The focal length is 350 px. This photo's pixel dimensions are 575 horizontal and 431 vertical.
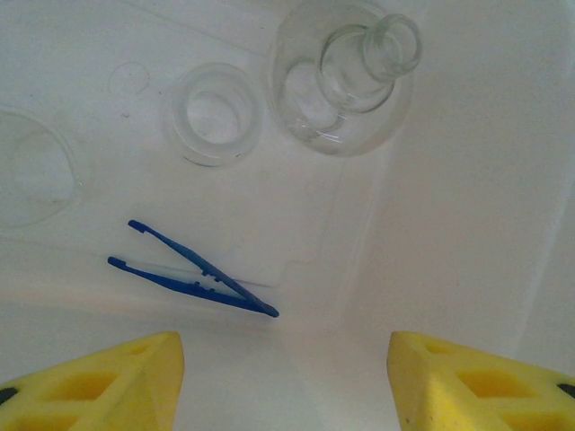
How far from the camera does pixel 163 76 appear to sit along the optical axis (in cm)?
19.3

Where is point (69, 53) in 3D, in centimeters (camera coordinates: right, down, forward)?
(-10.9, -8.4, 17.9)

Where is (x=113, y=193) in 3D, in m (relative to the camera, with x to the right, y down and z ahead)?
(-0.095, -0.013, 0.197)

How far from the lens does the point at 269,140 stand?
215mm

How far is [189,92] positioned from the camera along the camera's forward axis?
0.649ft

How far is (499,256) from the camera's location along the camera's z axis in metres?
0.149

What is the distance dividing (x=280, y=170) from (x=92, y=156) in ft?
0.349

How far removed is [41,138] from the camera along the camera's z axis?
0.182 metres

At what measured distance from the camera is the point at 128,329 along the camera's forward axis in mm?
208

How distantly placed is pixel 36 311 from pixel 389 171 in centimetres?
22.9

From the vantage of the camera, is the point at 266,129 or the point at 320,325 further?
the point at 320,325

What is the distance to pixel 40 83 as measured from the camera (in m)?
0.177

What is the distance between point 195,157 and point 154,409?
152mm

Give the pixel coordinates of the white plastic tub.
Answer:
[467, 180]

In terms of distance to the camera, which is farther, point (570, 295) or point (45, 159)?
point (45, 159)

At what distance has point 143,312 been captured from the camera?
214mm

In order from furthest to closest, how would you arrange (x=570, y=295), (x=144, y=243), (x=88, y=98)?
(x=144, y=243) → (x=88, y=98) → (x=570, y=295)

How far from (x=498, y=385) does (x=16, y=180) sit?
0.729 feet
